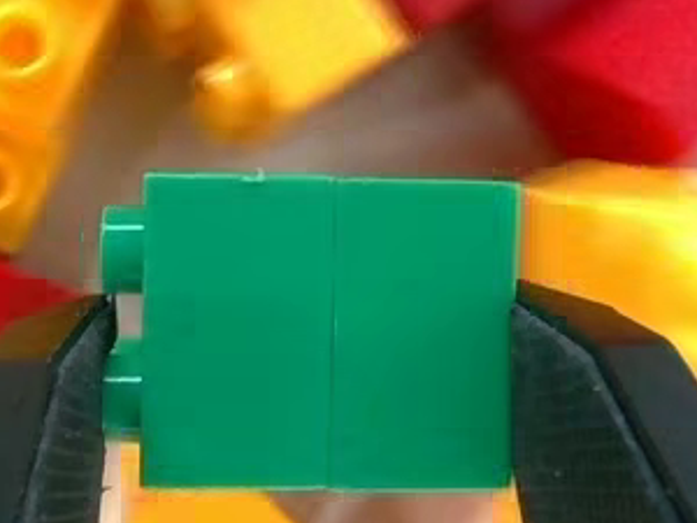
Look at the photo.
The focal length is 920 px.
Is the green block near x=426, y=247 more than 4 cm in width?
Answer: No.
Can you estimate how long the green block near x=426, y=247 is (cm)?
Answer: 3.1
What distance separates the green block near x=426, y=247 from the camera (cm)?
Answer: 9.4
